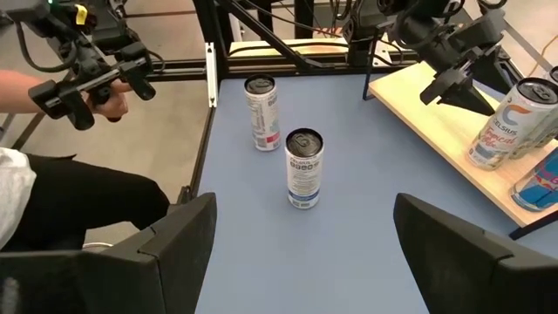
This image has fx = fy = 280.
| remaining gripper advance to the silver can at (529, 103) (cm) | 27.8 |
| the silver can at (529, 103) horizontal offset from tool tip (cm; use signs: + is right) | 31.6 |
